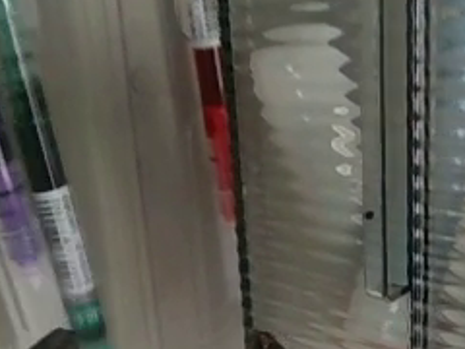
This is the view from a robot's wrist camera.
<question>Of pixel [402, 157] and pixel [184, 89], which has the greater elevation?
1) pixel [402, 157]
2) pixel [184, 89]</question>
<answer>1</answer>
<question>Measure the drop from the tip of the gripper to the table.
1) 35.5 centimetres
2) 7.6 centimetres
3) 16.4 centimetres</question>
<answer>2</answer>
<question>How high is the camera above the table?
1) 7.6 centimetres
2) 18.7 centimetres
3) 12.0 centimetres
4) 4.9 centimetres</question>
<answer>2</answer>
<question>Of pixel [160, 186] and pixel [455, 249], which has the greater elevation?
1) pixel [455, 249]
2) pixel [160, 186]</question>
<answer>1</answer>
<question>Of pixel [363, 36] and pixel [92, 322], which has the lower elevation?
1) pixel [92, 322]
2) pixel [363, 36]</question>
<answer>1</answer>
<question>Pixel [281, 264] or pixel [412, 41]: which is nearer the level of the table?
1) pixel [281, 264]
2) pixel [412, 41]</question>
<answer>1</answer>
